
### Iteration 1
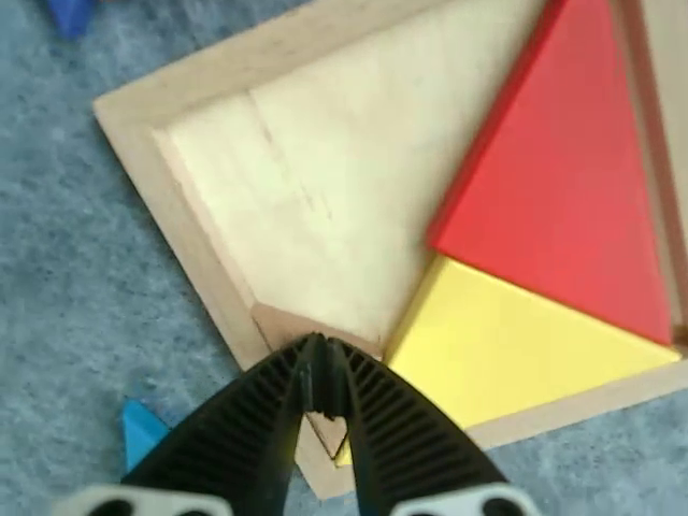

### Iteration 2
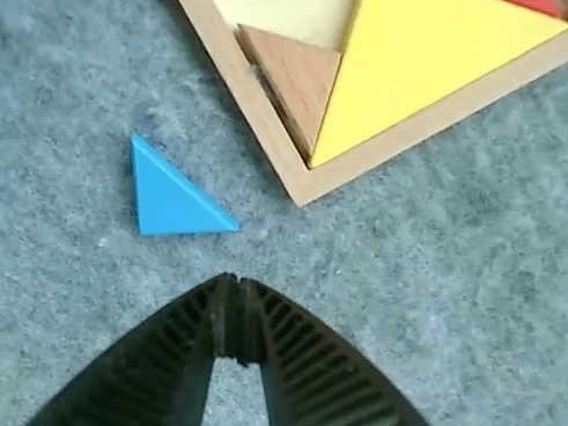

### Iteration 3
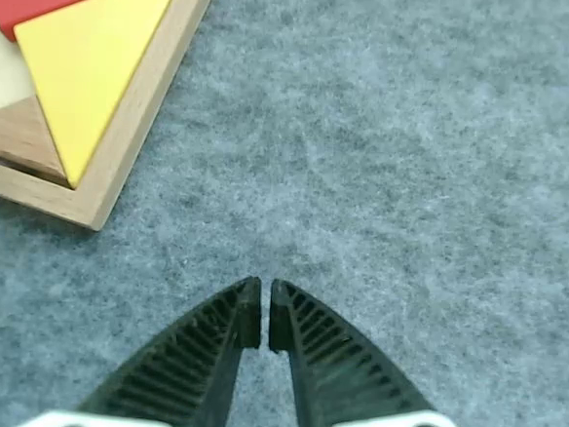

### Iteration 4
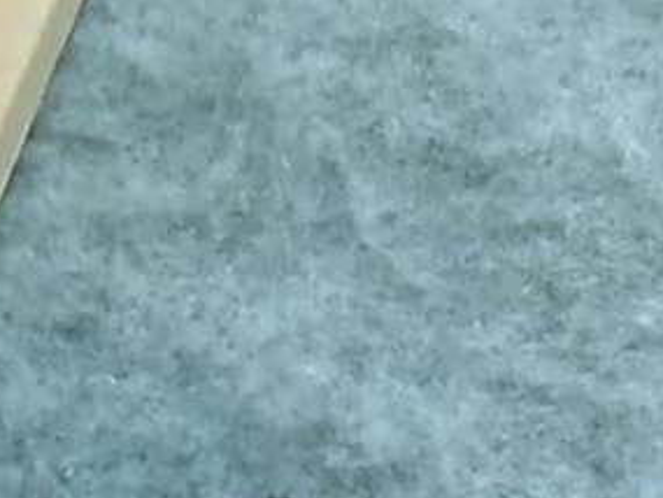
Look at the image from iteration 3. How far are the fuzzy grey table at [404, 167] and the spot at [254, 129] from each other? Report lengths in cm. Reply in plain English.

Looks like 5.5 cm.

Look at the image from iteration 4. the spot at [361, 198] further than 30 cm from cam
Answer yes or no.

no

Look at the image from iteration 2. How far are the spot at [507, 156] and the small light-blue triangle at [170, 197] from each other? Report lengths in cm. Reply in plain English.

Best guess: 11.8 cm.

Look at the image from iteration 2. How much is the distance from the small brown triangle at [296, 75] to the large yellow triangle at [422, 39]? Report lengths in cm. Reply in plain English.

Straight line: 4.1 cm.

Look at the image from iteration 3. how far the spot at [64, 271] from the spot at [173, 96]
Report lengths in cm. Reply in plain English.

Close to 7.2 cm.

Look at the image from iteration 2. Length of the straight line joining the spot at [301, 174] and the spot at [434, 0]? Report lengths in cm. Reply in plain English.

That's roughly 6.8 cm.

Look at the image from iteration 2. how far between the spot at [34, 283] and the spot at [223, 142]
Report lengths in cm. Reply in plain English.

My estimate is 8.6 cm.

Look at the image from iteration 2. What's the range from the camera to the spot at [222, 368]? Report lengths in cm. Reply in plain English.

About 20.2 cm.

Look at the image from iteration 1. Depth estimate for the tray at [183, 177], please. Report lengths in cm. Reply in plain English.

That's 10.7 cm.

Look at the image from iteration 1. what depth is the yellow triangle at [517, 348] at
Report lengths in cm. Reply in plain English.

12.0 cm or so.

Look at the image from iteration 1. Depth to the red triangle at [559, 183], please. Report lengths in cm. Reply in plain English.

It's roughly 10.5 cm from the lens.

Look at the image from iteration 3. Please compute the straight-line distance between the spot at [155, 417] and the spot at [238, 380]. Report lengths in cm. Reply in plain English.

Best guess: 5.9 cm.

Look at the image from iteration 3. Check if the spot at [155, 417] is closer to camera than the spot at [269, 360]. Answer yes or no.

yes

